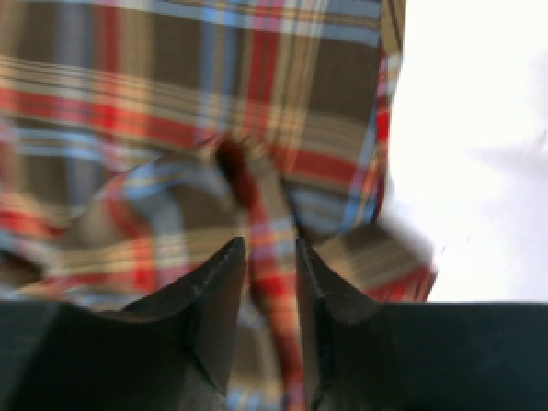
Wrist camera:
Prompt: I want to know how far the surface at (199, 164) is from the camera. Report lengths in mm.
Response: Its depth is about 183 mm.

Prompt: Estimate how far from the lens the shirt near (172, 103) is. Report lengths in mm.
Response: 230 mm.

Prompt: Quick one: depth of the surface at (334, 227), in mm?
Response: I'd estimate 213 mm.

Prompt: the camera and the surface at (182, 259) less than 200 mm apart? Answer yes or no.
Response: no

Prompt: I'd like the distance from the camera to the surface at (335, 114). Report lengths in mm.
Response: The camera is 201 mm from the surface at (335, 114).

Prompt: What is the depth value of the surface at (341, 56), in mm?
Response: Estimated at 189 mm.

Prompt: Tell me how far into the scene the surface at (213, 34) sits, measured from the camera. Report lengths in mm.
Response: That's 207 mm.

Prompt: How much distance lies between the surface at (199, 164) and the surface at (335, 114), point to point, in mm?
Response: I'd say 85 mm.

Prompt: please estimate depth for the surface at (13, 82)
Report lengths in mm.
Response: About 253 mm from the camera.

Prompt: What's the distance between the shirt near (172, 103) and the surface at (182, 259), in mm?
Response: 108 mm

